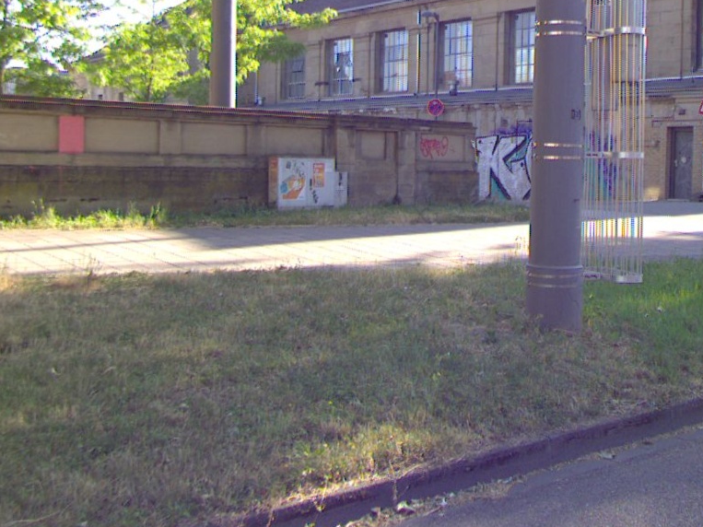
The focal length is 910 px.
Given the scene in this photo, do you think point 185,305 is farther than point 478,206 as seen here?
No

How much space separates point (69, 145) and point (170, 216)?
1.80 meters

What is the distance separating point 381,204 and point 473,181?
3307 mm

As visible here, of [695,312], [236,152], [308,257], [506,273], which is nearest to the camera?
[695,312]

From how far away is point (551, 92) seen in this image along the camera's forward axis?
678 cm

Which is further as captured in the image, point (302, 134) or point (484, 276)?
point (302, 134)

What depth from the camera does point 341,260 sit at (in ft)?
33.1

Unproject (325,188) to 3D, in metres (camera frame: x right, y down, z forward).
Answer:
(-0.43, -1.24, 15.66)

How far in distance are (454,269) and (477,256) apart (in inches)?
50.2

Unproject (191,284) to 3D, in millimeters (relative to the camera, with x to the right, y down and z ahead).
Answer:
(-1410, 162, 8377)

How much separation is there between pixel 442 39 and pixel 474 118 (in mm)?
22799

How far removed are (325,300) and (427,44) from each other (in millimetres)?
33613

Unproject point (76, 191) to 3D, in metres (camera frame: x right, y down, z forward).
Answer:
(-3.98, -1.03, 13.68)

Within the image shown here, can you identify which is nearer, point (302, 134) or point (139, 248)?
point (139, 248)

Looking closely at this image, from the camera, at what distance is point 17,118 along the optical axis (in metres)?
13.2

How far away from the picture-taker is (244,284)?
830cm

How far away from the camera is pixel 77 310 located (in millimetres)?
7082

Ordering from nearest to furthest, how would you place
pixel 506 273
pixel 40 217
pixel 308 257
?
pixel 506 273 < pixel 308 257 < pixel 40 217

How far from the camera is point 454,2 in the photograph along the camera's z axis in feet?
125

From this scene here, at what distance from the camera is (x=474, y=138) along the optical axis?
59.4ft

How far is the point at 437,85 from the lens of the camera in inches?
1564

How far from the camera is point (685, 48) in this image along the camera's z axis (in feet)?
95.0

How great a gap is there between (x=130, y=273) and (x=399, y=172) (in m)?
8.83
